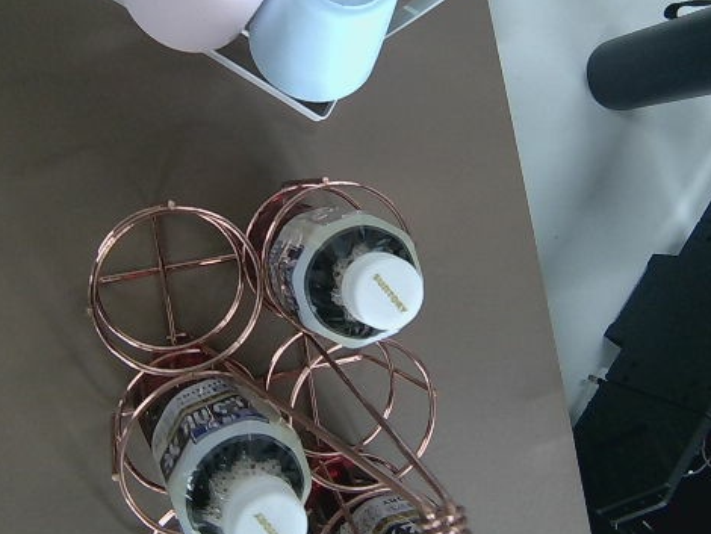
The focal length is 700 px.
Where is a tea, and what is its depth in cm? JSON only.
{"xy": [347, 280], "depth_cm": 28.9}
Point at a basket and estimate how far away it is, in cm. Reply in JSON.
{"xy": [158, 280], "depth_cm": 46.7}
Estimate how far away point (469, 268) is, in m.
0.535
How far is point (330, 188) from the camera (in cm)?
49.4
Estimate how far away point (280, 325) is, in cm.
49.2
